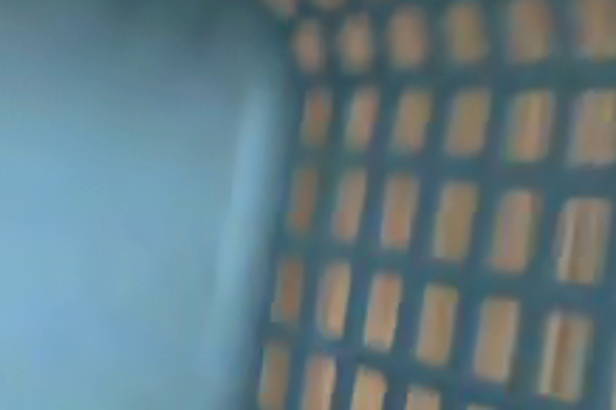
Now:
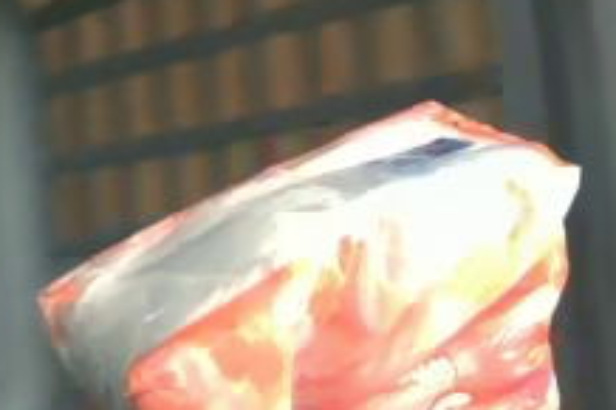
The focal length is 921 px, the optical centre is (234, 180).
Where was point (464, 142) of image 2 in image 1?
moved
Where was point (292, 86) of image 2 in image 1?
[584, 257]
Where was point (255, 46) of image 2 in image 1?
[552, 201]
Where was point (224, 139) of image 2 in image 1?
[482, 287]
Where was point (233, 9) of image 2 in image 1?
[537, 146]
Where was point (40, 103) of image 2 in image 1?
[288, 168]
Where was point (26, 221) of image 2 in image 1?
[244, 287]
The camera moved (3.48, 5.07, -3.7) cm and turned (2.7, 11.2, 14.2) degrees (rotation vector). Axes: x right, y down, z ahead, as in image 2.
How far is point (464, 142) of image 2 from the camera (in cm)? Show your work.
Match in image 1: it moved, so can't triangulate
Depth by eye ~ 10.7 cm
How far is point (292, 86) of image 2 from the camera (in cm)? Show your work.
Match in image 1: (584, 257)
Lens distortion: small
Corrected for the turn = (584, 257) rotated by (-2.7, -11.2, -14.2) degrees = (405, 233)
Disparity in y = 233 - 86 = 147 px
Pixels from centre = 233 - 180 = 53 px
Depth = (focal length * move down - pixels from centre * move ahead) / disparity = (921 * 5.07 - 53 * (-3.7)) / 147 = (4669.47 - (-196.1)) / 147 = 4865.57 / 147 = 33.1 cm
